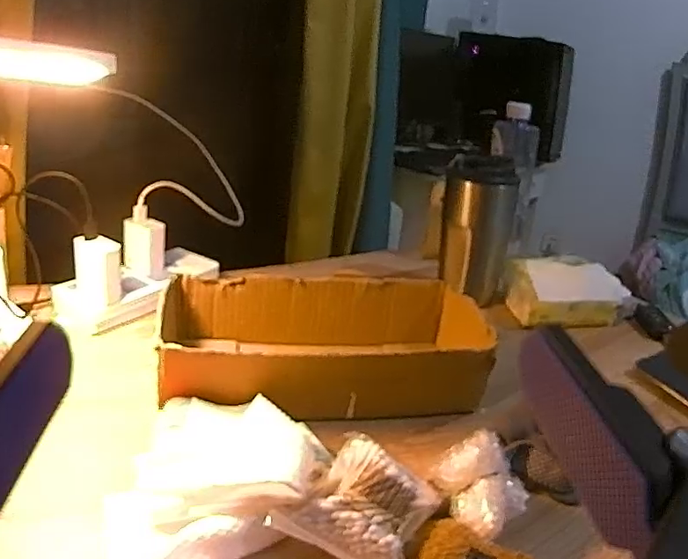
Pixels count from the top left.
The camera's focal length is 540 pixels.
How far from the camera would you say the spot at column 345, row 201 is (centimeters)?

123.7 cm

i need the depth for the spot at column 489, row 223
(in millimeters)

584 mm

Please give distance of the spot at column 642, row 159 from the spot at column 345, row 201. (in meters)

1.475 m

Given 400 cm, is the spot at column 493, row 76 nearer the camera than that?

Yes

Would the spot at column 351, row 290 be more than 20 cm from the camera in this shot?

Yes

